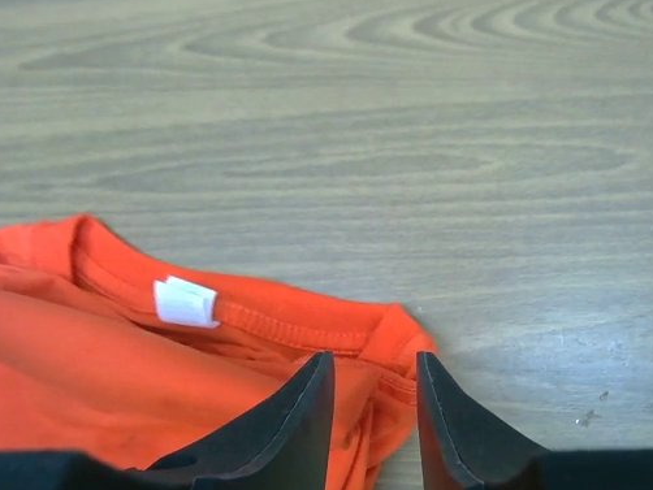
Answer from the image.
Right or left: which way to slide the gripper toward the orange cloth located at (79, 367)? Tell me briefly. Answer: Looks like left.
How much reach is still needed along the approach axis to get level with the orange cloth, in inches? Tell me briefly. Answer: Around 1.2 in to go.
